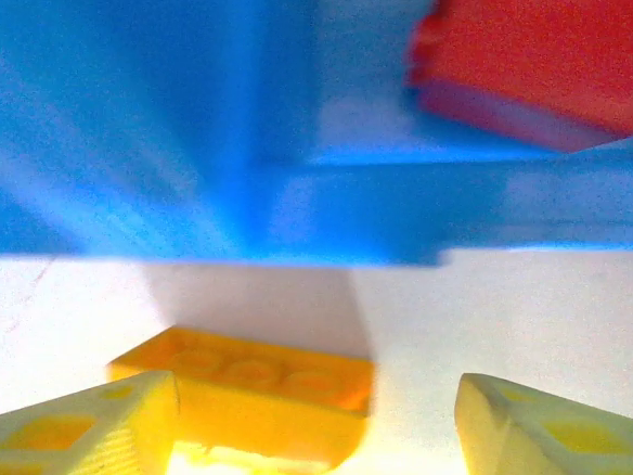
[request] Is the translucent blue plastic tray at <293, 214> in excess of 0.16 m from the lens?
A) Yes
B) No
[reply] B
[request] depth of the small yellow-orange studded plastic brick at <258, 390>
A) 0.10 m
B) 0.19 m
[reply] A
[request] Is the white table at <531, 316> nearer to the camera than the surface at <422, 64>, or the other way round?
A) the white table at <531, 316>
B) the surface at <422, 64>
[reply] B
